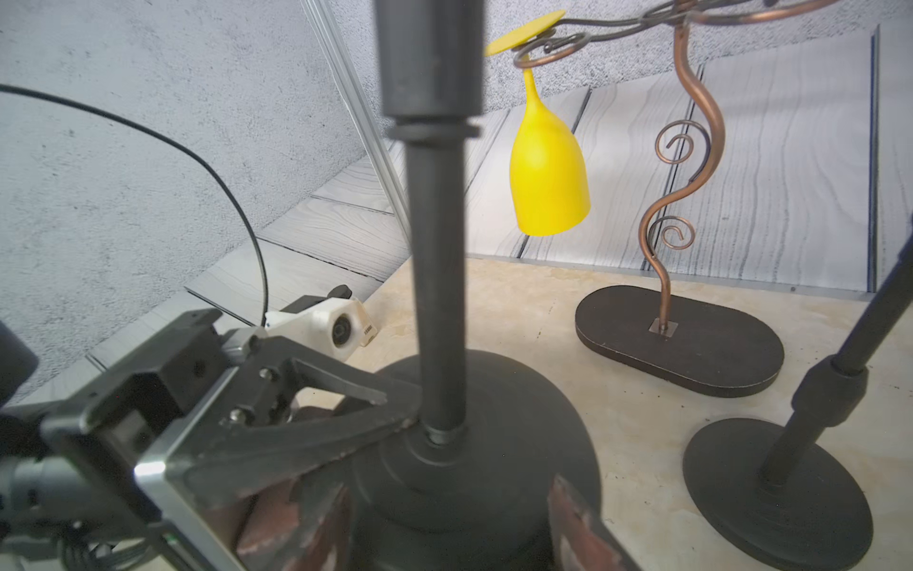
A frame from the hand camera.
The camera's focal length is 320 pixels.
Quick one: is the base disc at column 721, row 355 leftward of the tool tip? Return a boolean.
false
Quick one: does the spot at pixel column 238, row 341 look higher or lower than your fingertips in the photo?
higher
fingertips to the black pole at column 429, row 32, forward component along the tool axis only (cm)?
0.9 cm
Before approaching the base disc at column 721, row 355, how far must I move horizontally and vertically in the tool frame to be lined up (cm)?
right by 29.5 cm and down by 11.6 cm
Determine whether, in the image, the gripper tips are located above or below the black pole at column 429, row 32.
below
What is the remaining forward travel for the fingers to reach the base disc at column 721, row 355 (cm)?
23.1 cm
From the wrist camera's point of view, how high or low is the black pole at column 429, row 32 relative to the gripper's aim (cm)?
up by 10.3 cm
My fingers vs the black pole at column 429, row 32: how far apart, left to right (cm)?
left by 0.5 cm
